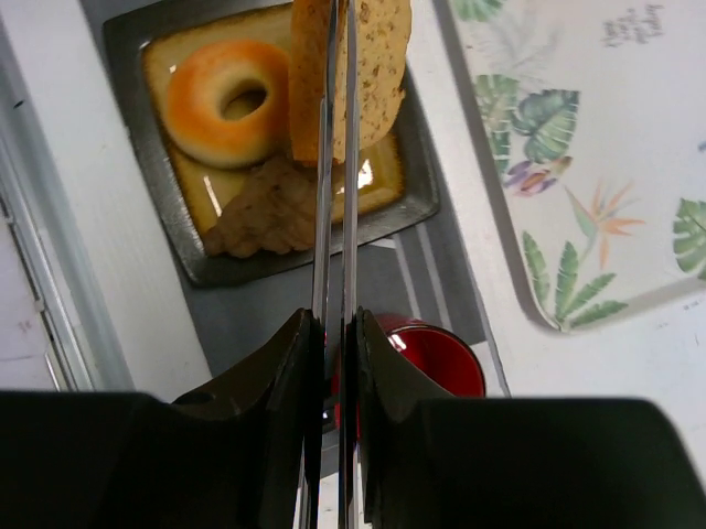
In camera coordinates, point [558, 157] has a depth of 359mm.
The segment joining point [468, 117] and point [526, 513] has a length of 362mm.
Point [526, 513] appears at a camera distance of 29mm.
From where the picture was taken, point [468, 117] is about 352mm away.
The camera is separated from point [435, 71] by 347mm.
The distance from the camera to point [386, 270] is 341mm.
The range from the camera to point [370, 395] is 79mm.
